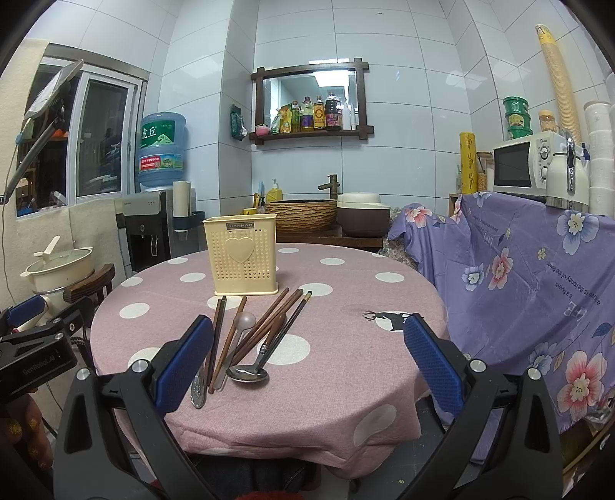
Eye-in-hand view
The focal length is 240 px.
Q: Compute the depth of the point at [250, 306] in camera coordinates. (Unit: centimetres)
A: 41.5 centimeters.
Q: Who's farther from the camera here, the point at [212, 306] or the point at [237, 379]?
A: The point at [212, 306].
Q: How far would I have to move to get from the point at [237, 379] to the point at [212, 306] in a straight line? (Unit: centimetres)
A: 22.1 centimeters.
Q: camera distance: the point at [191, 153] less than the point at [266, 189]?
A: Yes.
